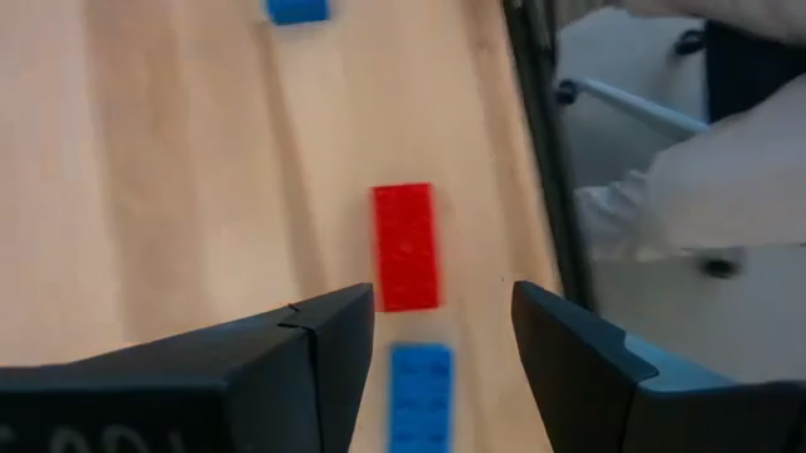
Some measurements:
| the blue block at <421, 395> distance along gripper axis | 6.4 cm |
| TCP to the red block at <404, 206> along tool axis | 10.4 cm |
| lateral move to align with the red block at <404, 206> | left 1.2 cm |
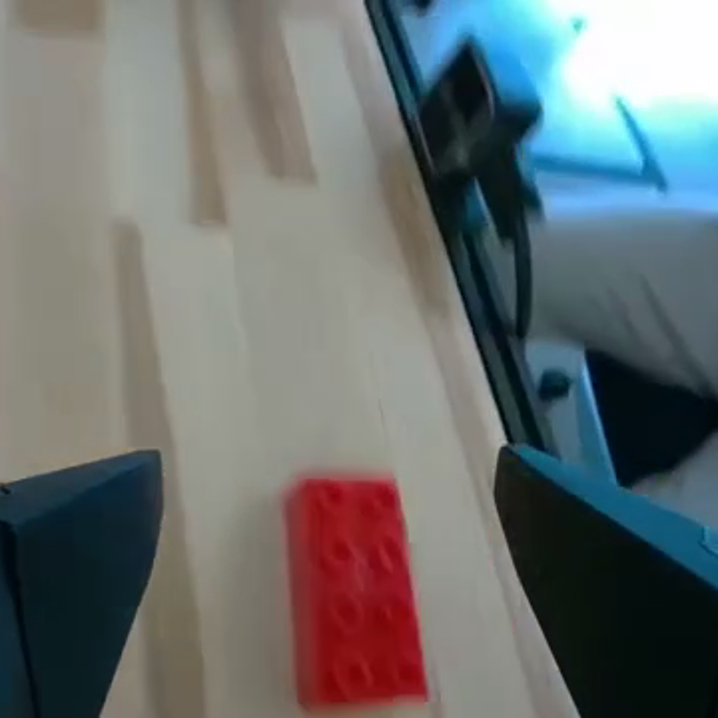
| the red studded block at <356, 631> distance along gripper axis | 4.6 cm |
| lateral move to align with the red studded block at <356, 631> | right 1.3 cm |
